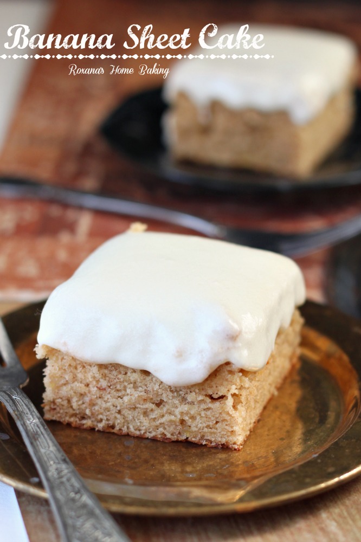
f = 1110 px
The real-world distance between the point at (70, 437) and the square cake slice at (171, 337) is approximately 0.049 m.
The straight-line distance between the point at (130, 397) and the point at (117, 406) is 0.006 m.
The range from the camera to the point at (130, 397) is 0.355 m.
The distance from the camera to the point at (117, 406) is 0.358 m.
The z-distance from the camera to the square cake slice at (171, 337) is 0.337 m.
